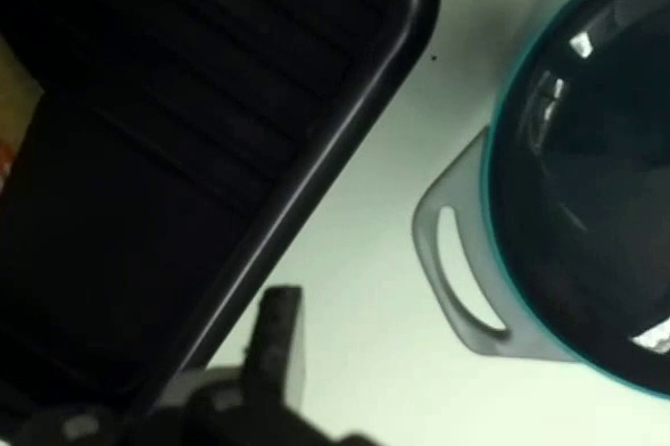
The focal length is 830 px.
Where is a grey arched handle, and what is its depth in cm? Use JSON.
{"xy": [523, 340], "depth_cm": 20.9}
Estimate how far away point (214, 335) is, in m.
0.290
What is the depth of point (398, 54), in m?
0.245
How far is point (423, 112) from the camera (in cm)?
27.8
